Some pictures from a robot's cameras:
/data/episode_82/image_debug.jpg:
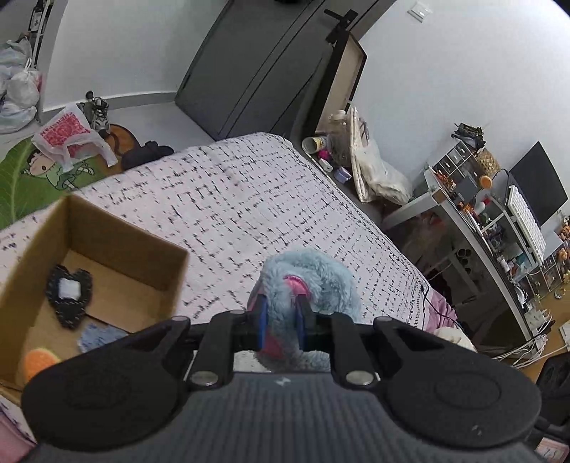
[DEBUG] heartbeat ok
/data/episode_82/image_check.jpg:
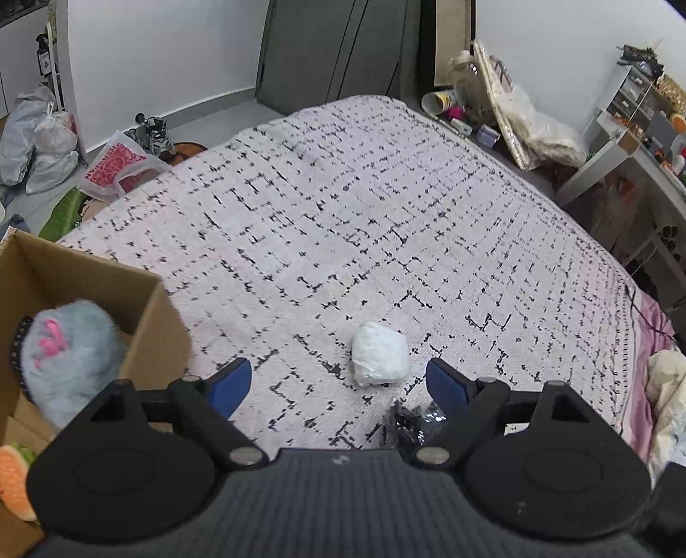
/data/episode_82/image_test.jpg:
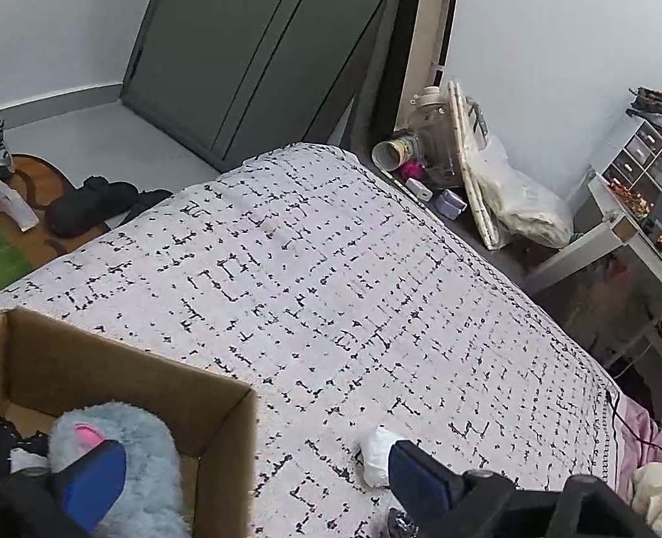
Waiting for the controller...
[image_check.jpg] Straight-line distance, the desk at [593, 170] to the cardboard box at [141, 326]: 77.4 cm.
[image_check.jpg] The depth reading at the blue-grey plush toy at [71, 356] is 13.4 cm.
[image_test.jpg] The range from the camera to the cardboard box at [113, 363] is 24.0 cm.
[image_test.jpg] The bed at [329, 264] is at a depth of 53.3 cm.
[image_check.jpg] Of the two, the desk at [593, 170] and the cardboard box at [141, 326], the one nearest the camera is the cardboard box.
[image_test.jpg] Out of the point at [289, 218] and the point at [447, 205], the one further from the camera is the point at [447, 205].
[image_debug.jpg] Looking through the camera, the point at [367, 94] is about 101.4 cm away.
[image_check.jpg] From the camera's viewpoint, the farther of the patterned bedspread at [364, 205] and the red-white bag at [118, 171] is the red-white bag.
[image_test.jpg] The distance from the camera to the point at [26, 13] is 95.2 cm.
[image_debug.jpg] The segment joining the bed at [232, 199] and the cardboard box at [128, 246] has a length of 25.7 cm.
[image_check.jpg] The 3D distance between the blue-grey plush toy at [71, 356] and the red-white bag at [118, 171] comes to 92.8 cm.
